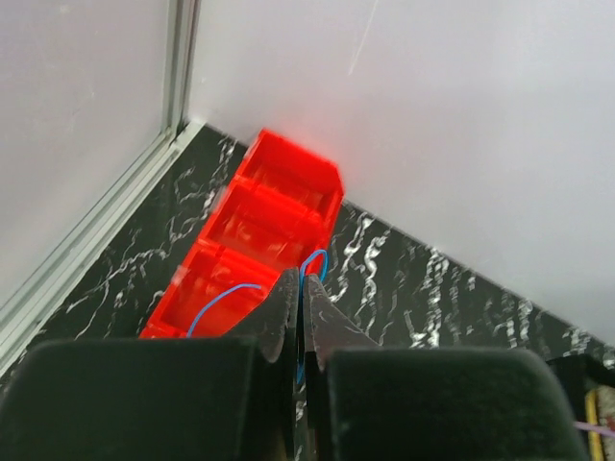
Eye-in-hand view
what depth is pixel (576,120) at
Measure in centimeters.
45.5
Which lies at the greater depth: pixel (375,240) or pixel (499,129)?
pixel (375,240)
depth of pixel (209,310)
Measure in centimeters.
51.9
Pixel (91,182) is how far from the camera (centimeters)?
52.7
